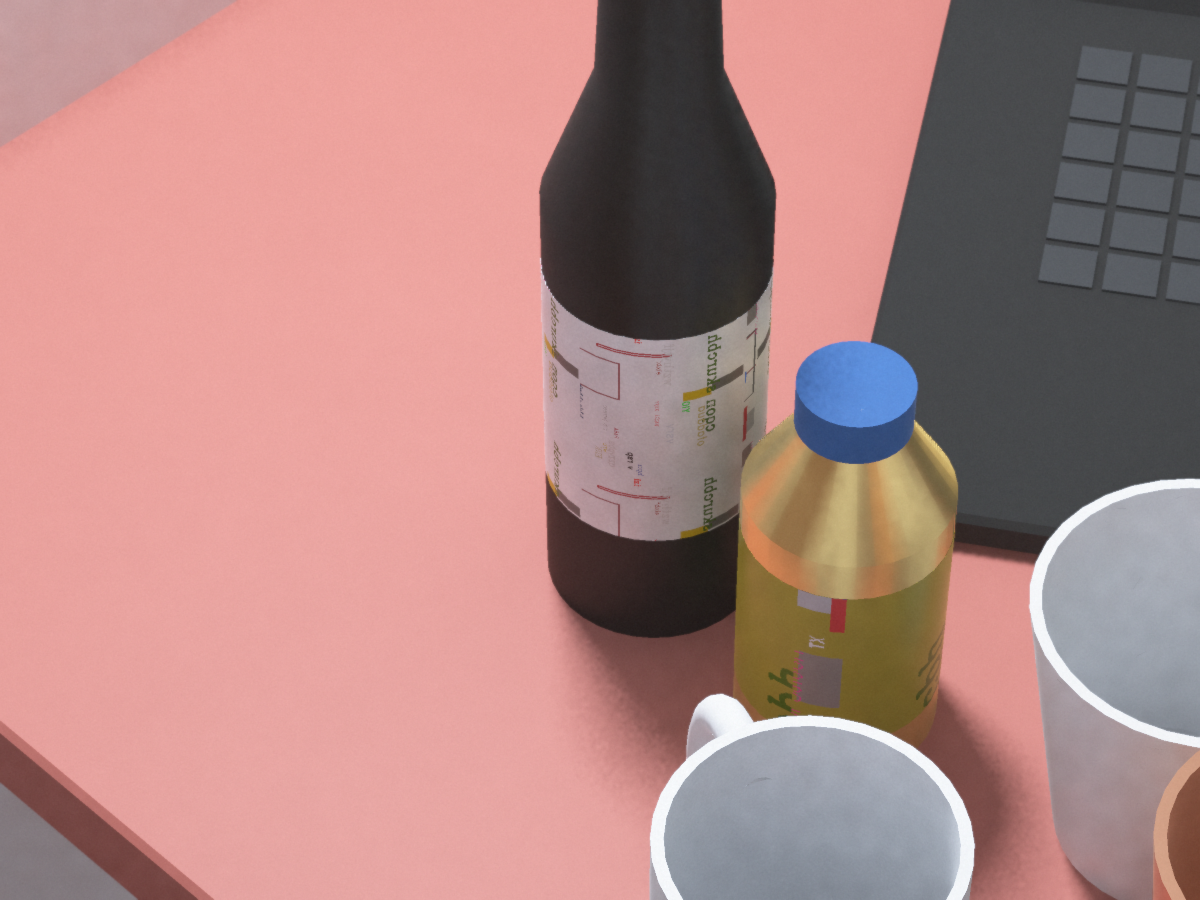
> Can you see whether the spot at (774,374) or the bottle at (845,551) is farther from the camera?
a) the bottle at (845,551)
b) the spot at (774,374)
b) the spot at (774,374)
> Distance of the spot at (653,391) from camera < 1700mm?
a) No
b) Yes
b) Yes
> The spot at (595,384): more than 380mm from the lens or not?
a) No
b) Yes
b) Yes
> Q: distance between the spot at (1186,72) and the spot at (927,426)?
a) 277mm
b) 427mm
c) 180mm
c) 180mm
